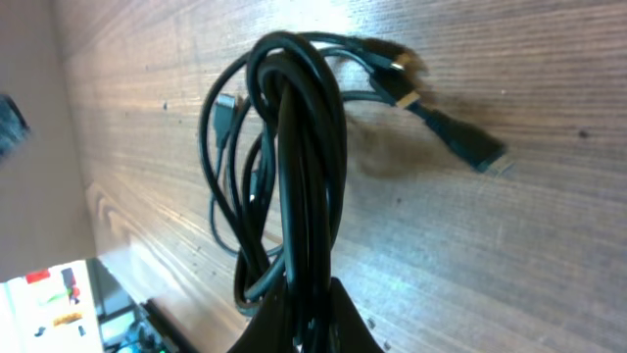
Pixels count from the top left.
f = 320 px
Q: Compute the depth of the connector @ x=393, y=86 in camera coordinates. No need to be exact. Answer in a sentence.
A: The depth is 0.17m.
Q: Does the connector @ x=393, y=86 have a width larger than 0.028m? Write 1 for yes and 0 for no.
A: 0
